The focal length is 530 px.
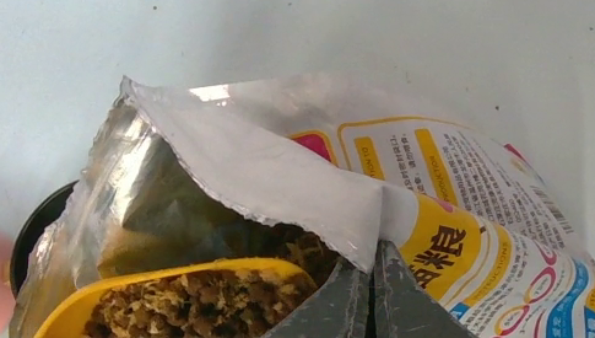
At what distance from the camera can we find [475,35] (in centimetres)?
50.3

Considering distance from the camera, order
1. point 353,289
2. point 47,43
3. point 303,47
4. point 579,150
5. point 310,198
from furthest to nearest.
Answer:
point 47,43
point 303,47
point 579,150
point 310,198
point 353,289

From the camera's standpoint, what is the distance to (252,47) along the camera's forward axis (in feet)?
1.887

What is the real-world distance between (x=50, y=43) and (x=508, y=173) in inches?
23.79

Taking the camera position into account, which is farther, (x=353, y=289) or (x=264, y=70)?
(x=264, y=70)

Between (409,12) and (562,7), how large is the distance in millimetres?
151

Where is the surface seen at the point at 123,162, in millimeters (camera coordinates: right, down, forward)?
(-61, -2, 200)

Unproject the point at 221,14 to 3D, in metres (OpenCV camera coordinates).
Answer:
(-0.081, -0.170, 0.609)

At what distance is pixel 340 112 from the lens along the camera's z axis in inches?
7.74

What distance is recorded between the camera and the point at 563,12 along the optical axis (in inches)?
19.13

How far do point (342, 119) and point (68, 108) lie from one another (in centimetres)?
49.1

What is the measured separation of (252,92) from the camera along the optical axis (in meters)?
0.194

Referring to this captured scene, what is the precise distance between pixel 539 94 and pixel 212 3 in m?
0.371

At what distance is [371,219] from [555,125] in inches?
14.59

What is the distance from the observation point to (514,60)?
0.478 meters

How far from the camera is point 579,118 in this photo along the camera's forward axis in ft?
1.424

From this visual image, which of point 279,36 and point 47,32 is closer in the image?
point 279,36

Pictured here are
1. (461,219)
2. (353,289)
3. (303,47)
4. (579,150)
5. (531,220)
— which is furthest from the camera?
(303,47)

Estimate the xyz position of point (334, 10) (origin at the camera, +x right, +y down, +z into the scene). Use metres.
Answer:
(0.041, -0.167, 0.567)

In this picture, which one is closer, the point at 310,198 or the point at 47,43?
the point at 310,198

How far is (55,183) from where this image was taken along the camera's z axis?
1.856 feet

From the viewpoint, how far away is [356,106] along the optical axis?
202mm

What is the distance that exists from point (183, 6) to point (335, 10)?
18.1cm
